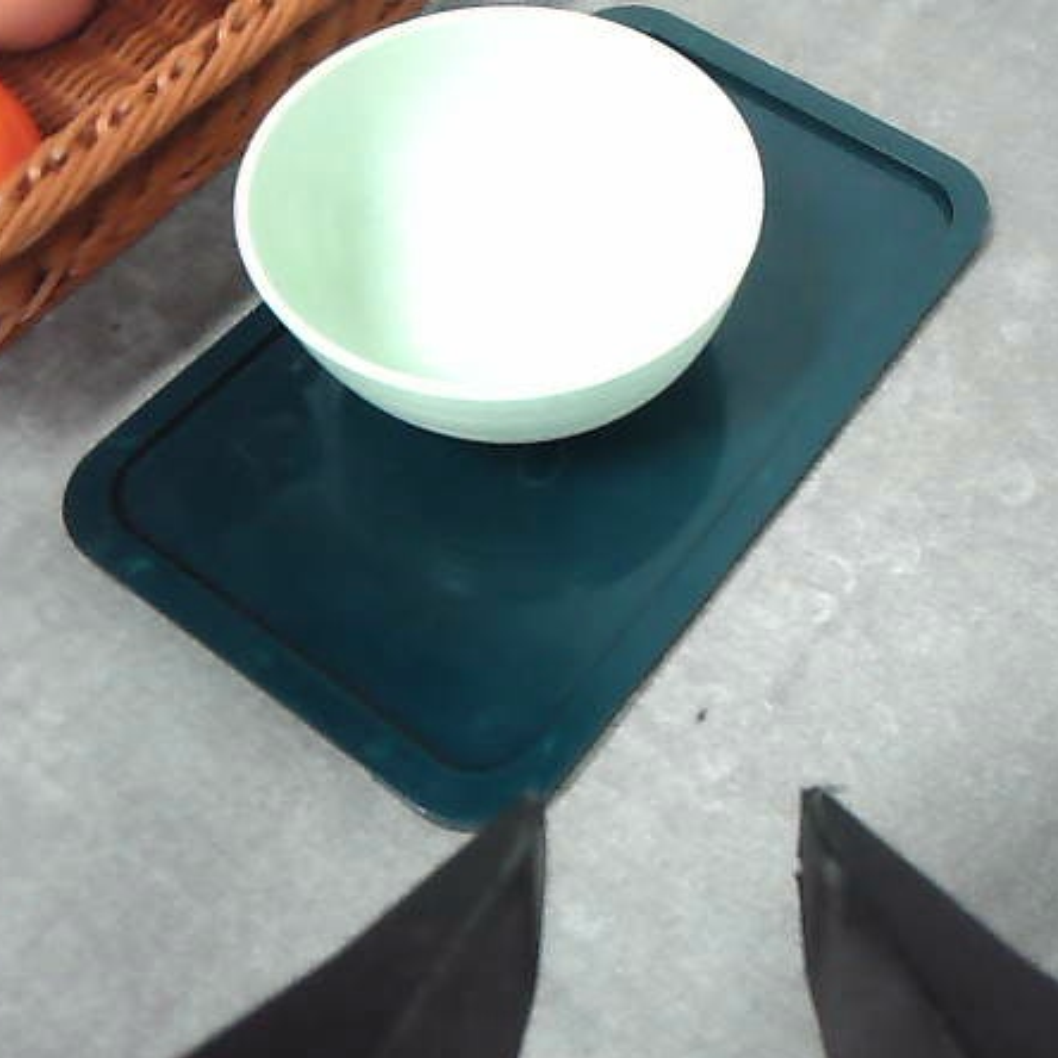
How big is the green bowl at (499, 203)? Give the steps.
True span ≈ 12.8 cm
Edges: (346, 51), (673, 378)
Apparent span = √((673 − 346)² + (378 − 51)²) = 462 px
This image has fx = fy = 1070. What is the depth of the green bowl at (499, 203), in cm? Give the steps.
Depth = focal length × true span / apparent span = 1070 × 12.8 / 462 = 29.6 cm
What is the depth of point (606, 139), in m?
0.320
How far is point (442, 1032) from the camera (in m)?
0.082
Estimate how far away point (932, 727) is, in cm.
28.4
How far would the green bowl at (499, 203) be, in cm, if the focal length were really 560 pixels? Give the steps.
Depth = focal length × true span / apparent span = 560 × 12.8 / 462 = 15.5 cm
